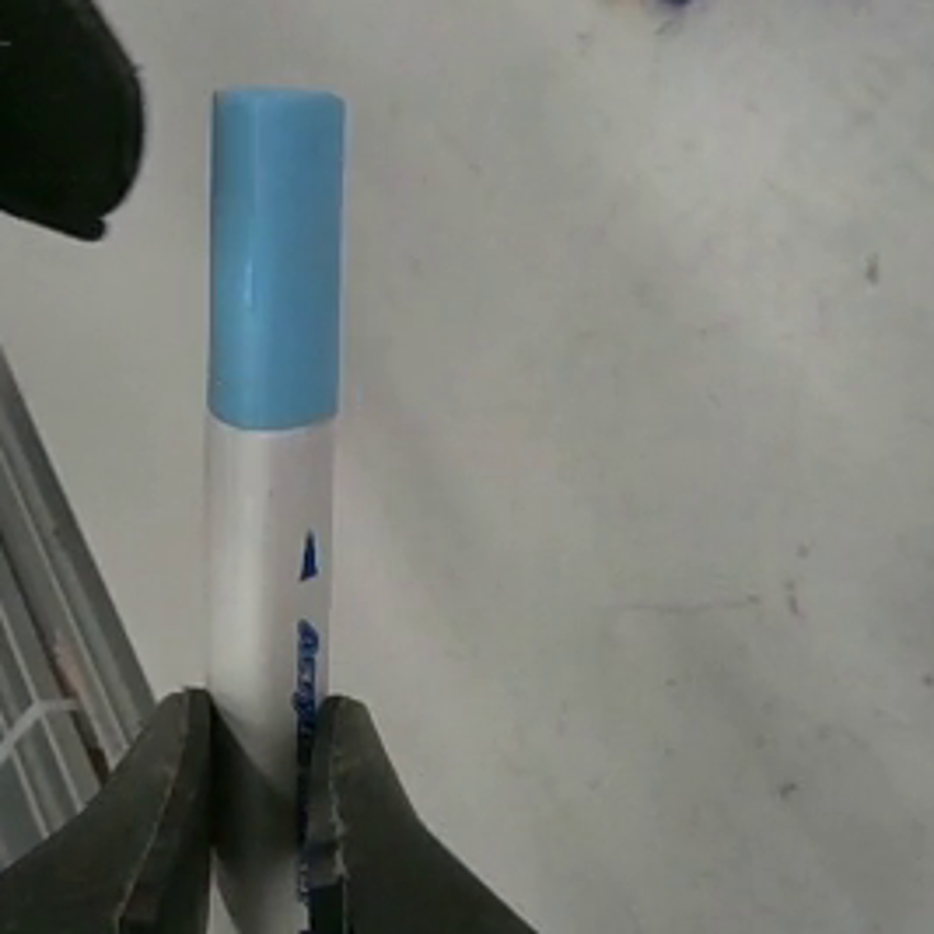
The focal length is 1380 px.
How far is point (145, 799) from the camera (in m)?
0.110
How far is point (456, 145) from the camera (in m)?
0.299
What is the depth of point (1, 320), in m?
0.427
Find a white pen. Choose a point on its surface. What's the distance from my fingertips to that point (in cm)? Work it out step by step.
Where the fingertips would meet: at (271, 726), depth ≈ 14.9 cm
White pen: at (278, 141), depth ≈ 12.4 cm
Ahead = object depth − fingertip depth = 12.4 − 14.9 = -2.5 cm
Right of the fingertips ≈ 0.2 cm
Down from the fingertips ≈ -5.6 cm
Distance = √(ahead² + right² + down²) = √((-2.5)² + 0.2² + (-5.6)²) = 6.1 cm
